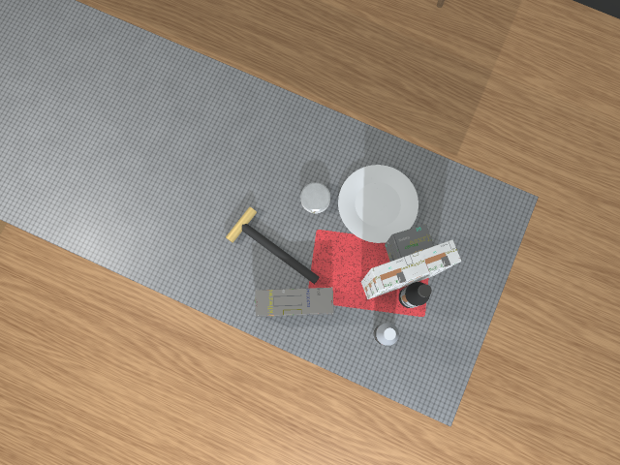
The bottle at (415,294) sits 130 centimeters from the camera.
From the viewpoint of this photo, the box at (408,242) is 134 centimeters away.
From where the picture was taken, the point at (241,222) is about 150 centimeters away.
